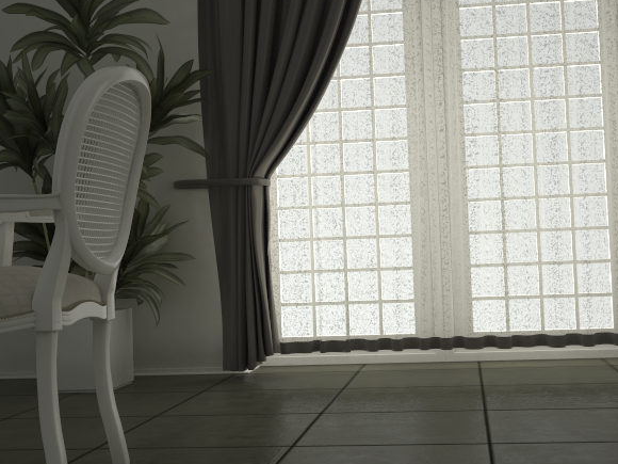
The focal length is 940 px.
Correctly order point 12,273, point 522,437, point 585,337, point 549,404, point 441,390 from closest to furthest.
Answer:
1. point 12,273
2. point 522,437
3. point 549,404
4. point 441,390
5. point 585,337

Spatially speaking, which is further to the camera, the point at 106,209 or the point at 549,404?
the point at 549,404

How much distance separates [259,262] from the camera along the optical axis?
173 inches

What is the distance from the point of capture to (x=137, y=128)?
102 inches

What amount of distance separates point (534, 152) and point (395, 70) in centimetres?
78

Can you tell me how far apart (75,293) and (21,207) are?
297mm

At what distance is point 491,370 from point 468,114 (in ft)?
4.01

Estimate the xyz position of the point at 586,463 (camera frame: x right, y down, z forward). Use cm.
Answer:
(72, 60, 243)

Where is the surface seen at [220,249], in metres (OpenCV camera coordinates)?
(-0.43, 0.08, 4.61)

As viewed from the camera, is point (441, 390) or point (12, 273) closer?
point (12, 273)

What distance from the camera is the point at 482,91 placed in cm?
456

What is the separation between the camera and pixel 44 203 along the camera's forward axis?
220 cm

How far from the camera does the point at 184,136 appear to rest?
4.82 meters

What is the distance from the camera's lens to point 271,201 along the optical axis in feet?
15.4

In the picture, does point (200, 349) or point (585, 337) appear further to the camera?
point (200, 349)

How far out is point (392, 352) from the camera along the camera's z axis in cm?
488

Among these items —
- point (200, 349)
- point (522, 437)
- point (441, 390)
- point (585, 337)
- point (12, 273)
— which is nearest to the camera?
point (12, 273)

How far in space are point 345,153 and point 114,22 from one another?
1.27m

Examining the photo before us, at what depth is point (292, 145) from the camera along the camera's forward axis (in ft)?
14.7

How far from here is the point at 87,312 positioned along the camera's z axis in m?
2.43

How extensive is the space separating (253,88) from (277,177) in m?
0.46

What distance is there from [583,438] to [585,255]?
1.77 m

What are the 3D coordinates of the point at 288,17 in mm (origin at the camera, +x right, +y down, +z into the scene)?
(-98, -1014, 4440)
